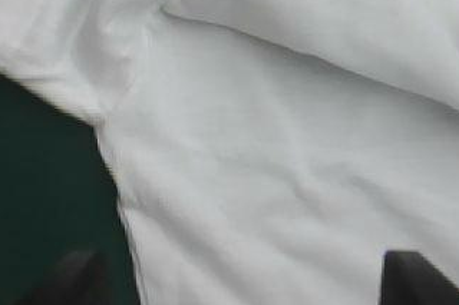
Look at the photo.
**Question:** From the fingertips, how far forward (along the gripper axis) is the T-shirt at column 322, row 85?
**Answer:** Around 0.187m

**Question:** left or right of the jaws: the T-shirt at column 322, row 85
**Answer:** Right

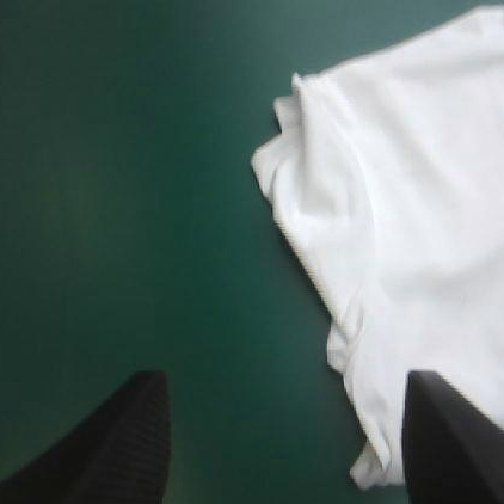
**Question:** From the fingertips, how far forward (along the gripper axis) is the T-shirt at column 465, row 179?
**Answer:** Around 0.316m

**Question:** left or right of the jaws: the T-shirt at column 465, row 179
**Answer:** Right

